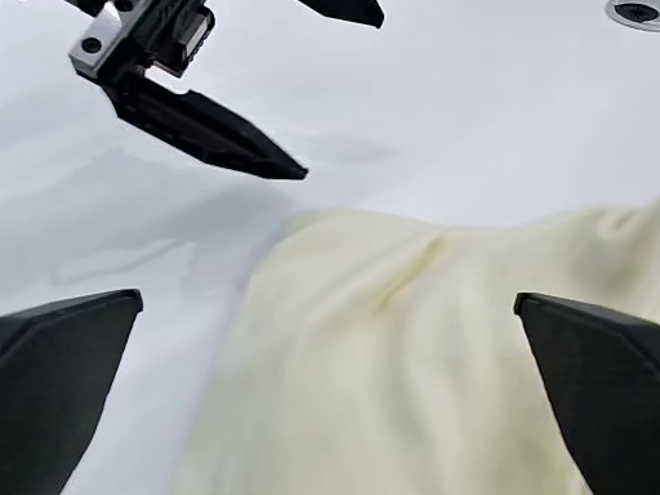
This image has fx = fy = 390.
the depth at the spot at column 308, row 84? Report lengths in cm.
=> It's roughly 30.1 cm from the lens.
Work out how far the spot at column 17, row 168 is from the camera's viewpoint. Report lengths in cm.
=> 28.2 cm or so.
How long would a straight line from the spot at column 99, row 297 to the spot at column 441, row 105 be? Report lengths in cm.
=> It comes to 23.8 cm.
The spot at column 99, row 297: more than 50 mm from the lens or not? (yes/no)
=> Yes.
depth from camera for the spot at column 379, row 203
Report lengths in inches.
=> About 8.7 in from the camera.
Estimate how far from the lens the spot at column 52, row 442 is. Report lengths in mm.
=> About 69 mm from the camera.
